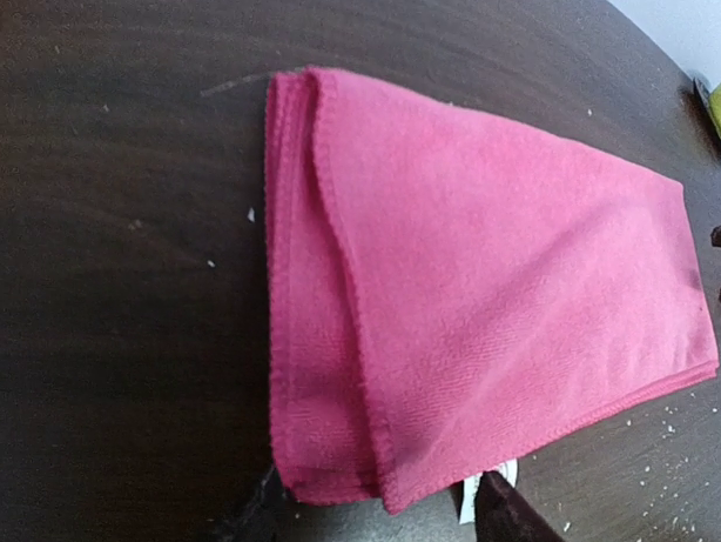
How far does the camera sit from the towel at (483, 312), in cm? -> 13.3
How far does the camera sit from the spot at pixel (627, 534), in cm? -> 15.8
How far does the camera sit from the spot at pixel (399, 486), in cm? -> 10.7
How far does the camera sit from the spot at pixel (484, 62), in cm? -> 20.3
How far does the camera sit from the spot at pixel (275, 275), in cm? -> 11.3
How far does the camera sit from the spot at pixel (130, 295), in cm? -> 10.8
